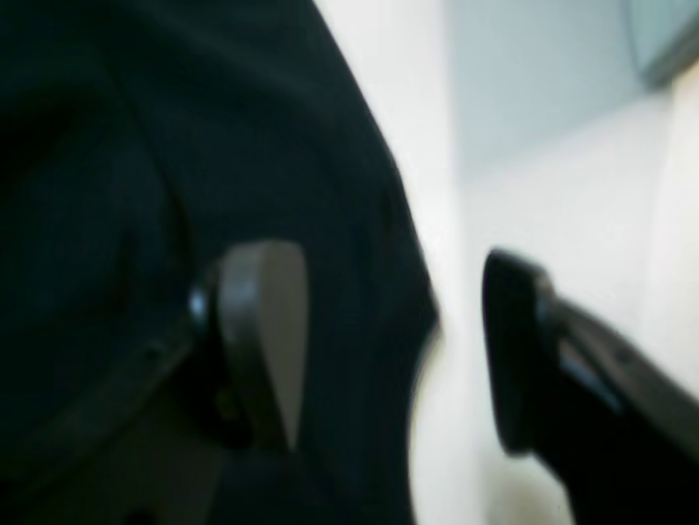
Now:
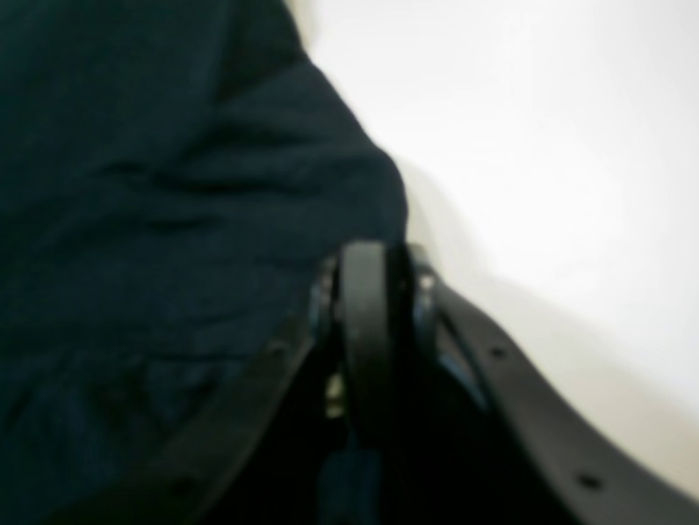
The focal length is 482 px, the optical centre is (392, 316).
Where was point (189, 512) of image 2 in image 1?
on the gripper
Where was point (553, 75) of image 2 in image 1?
out of view
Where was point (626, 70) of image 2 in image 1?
out of view
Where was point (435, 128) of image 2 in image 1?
out of view
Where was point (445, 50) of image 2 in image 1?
out of view
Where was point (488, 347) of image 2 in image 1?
on the gripper
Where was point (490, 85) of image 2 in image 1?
out of view
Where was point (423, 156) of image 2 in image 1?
out of view
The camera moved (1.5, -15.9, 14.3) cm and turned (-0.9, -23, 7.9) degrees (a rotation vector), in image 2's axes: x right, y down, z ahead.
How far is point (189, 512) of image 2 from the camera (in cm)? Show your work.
Match in image 1: it moves with the camera, so can't triangulate
Estimated depth ~ 5.3 cm
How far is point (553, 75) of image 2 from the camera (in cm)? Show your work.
Match in image 1: out of view, so can't triangulate
Estimated depth ~ 12.2 cm
